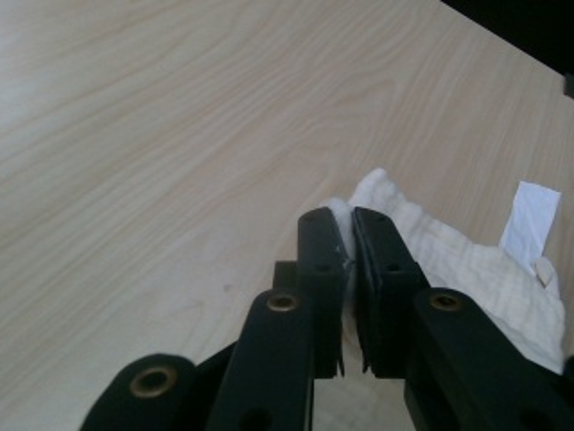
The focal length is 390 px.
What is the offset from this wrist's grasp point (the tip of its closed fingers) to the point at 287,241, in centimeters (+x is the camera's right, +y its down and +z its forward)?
(-1.4, 0.7, 9.8)

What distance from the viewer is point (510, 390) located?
4.9 centimetres

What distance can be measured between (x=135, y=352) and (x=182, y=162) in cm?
10.4

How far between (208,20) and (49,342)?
0.244 m

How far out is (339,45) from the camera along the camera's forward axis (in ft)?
1.062

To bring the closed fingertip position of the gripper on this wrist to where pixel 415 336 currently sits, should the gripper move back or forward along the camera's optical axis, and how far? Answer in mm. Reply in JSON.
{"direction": "back", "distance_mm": 44}

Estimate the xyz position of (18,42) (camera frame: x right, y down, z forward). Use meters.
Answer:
(-0.160, -0.104, 0.239)

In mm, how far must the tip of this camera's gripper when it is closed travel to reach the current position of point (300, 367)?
60

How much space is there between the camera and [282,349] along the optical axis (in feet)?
0.197

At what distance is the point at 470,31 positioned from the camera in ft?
1.327

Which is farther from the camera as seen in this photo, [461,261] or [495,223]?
[495,223]

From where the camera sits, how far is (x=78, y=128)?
21.7 centimetres

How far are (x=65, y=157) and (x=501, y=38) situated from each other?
441 millimetres

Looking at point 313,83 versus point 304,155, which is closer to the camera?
point 304,155

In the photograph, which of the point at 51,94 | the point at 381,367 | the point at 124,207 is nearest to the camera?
the point at 381,367

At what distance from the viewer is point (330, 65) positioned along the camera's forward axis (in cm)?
30.6

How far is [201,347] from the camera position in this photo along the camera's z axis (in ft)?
0.564

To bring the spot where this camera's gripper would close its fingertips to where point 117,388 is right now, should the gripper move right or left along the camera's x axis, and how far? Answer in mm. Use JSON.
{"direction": "left", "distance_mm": 39}

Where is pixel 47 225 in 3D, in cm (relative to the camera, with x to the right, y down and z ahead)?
(-11.0, 0.5, 18.4)

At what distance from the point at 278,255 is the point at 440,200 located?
124 millimetres

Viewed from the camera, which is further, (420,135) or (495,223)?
(420,135)

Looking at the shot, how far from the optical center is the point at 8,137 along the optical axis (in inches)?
8.01

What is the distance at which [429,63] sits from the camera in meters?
0.346

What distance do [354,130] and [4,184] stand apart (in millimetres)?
204

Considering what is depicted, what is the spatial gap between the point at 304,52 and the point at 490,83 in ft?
0.610

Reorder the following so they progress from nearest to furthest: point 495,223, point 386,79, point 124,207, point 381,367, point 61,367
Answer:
point 381,367 → point 61,367 → point 124,207 → point 495,223 → point 386,79

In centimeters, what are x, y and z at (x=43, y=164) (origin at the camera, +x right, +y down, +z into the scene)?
(-12.2, -2.6, 20.1)
